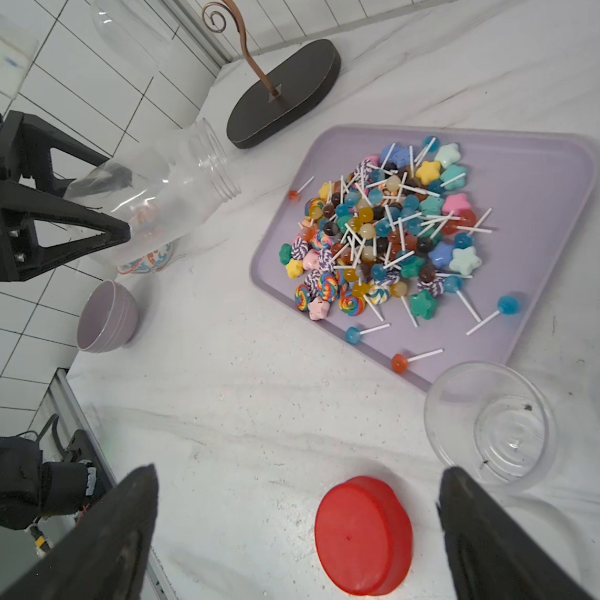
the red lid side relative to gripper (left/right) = right
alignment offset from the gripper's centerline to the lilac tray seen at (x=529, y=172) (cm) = 19.6 right, then 3.4 up
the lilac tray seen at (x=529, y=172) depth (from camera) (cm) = 30.0
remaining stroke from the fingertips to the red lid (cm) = 9.4
